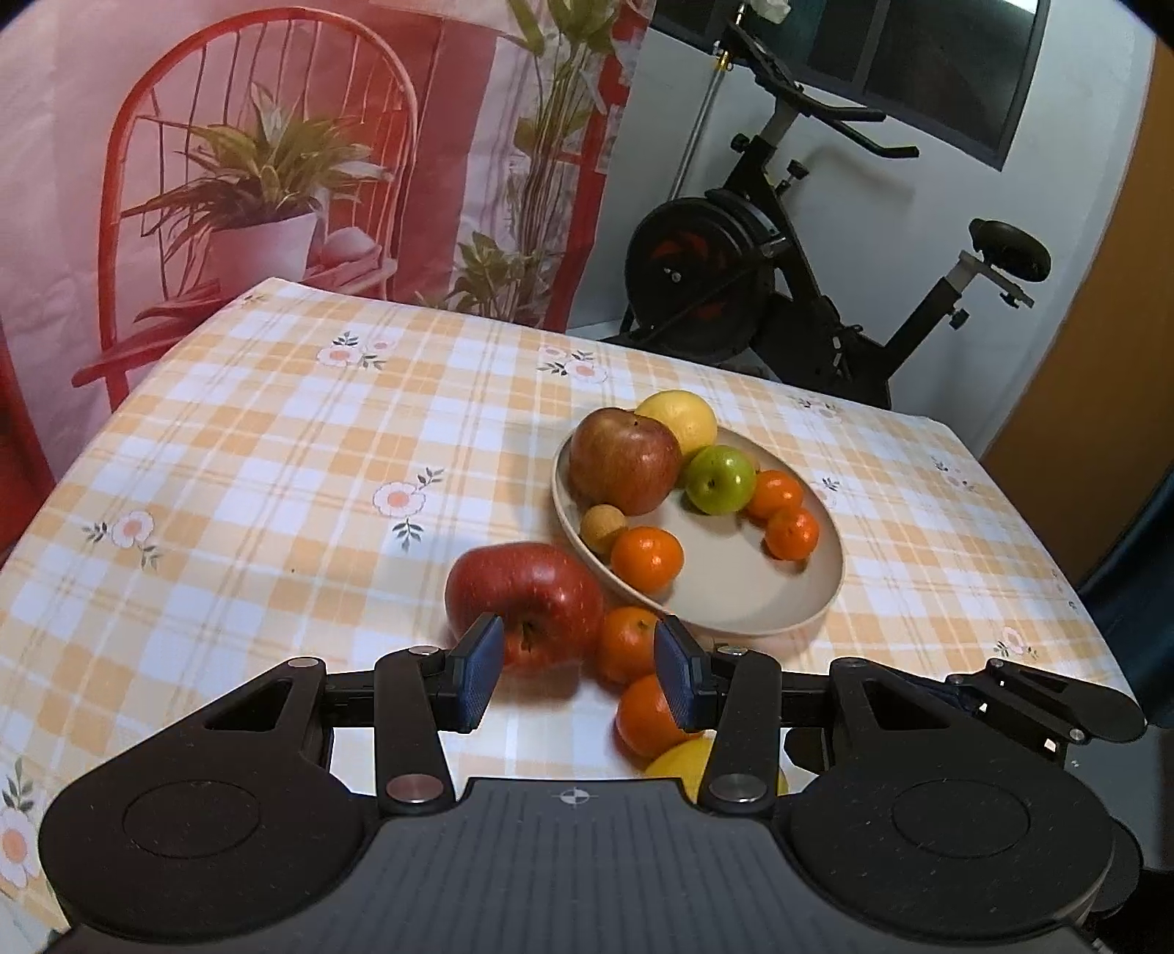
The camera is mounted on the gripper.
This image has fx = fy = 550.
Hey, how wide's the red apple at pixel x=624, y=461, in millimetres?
66 millimetres
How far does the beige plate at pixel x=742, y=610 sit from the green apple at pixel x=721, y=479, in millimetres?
83 millimetres
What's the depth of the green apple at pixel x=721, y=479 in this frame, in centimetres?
33.5 centimetres
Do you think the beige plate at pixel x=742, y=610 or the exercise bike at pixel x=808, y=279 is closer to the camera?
The beige plate
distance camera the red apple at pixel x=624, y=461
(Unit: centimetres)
30.1 centimetres
